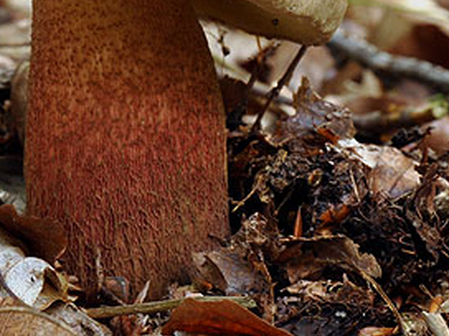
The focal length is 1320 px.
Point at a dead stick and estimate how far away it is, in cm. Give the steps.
Location: (162, 305)
Edges: (85, 312), (251, 298)
Size in the image = sqrt((251 - 85)**2 + (312 - 298)**2) = 167 px
Actual size ~ 3.3 cm
Depth = focal length * actual size / size in the image = 1320 * 3.3 / 167 = 26.1 cm
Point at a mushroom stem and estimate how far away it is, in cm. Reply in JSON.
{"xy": [124, 129], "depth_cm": 27.7}
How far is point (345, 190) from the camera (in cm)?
28.6
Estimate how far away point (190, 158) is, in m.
0.282
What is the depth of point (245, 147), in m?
0.311
